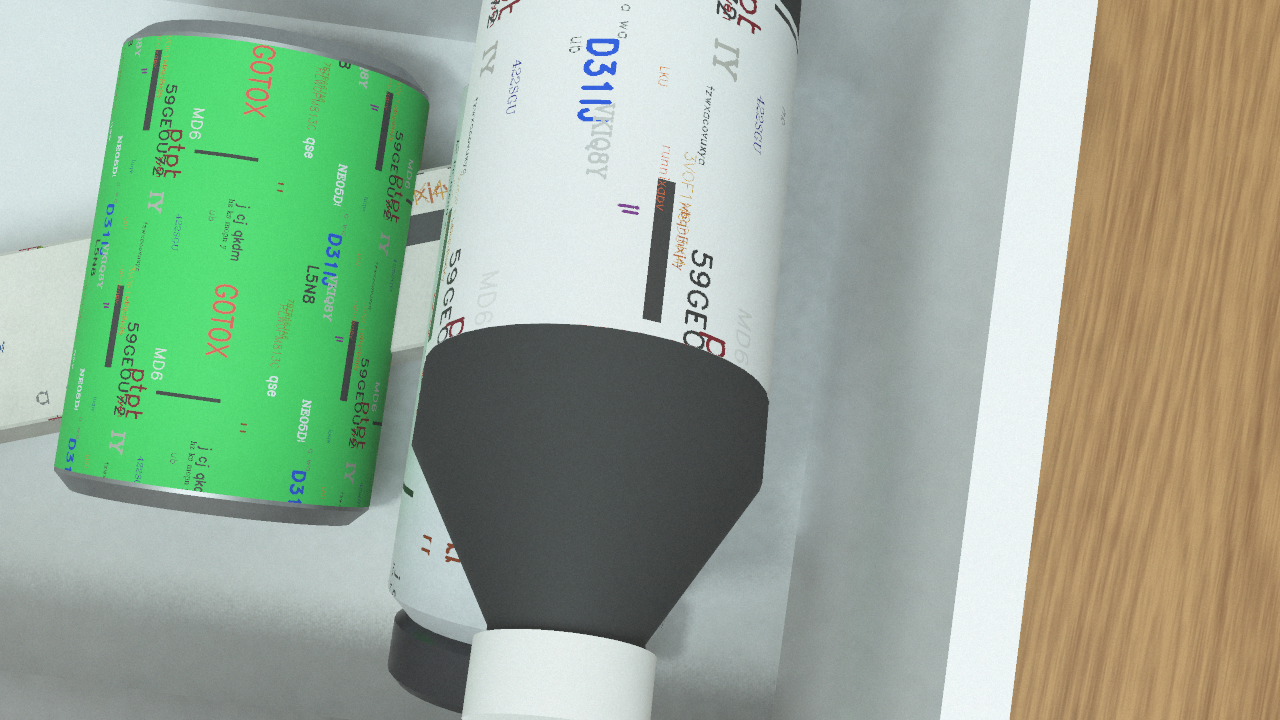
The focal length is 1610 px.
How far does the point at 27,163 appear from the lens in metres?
0.431

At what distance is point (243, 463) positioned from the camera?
1.162 feet

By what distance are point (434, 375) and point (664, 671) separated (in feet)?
0.600

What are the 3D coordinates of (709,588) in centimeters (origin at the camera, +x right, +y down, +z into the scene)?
(1.8, 6.0, 42.3)

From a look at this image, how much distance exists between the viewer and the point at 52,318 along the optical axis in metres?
0.390

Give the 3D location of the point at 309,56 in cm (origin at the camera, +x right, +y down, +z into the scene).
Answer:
(-7.4, -6.8, 36.0)

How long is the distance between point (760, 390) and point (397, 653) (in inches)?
5.12

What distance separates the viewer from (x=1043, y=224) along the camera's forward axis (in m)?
0.210

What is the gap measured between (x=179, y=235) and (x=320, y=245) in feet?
0.100

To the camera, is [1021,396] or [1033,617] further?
[1033,617]

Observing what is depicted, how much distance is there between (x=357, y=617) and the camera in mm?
423

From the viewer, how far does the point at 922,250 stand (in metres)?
0.275

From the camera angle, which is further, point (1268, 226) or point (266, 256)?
point (1268, 226)

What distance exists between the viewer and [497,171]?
26.6 centimetres

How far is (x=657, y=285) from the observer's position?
0.253m

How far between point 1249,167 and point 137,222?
28.7cm

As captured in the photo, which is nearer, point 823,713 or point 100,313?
point 823,713

